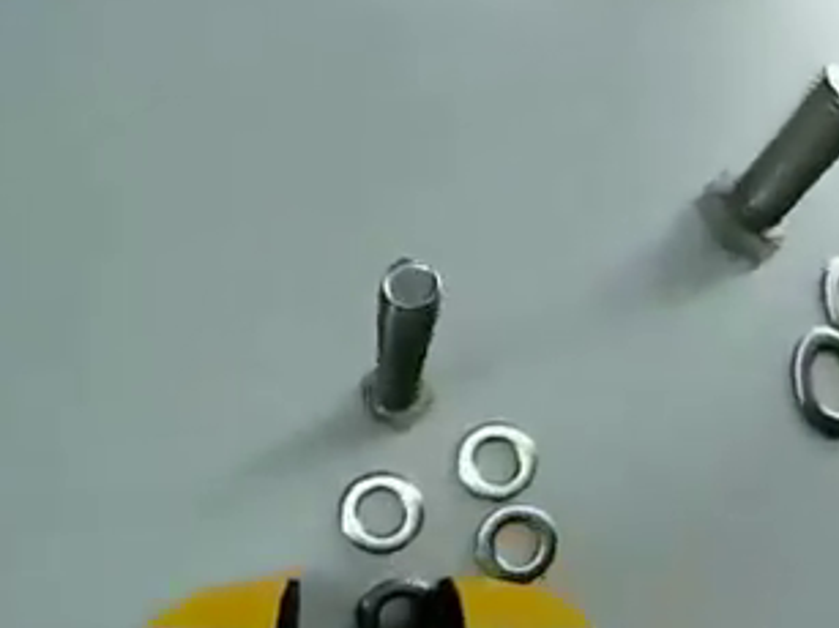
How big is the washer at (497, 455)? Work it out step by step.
Physical size ≈ 1.8 cm
Edges: (497, 424), (497, 498)
Apparent size = 498 − 424 = 74 px
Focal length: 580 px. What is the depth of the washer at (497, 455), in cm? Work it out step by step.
Distance = focal length × physical size ÷ apparent size = 580 × 1.8 ÷ 74 = 14.1 cm
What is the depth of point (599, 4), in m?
0.204
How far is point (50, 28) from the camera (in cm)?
20.8
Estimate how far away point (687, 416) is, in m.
0.137
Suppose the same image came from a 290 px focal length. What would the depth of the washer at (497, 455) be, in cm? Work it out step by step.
Distance = focal length × physical size ÷ apparent size = 290 × 1.8 ÷ 74 = 7.1 cm
